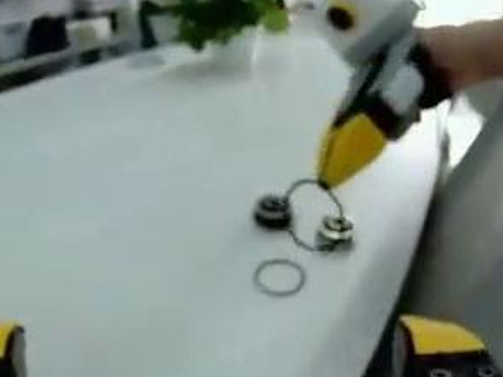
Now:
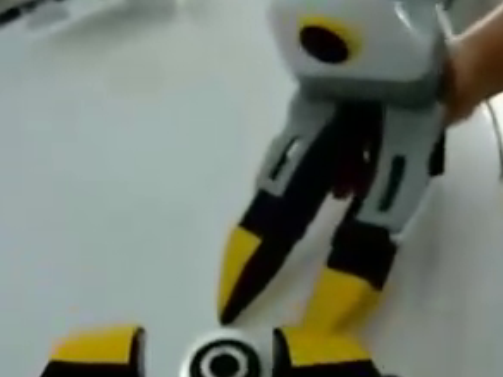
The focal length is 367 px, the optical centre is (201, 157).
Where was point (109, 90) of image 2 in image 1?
[209, 114]
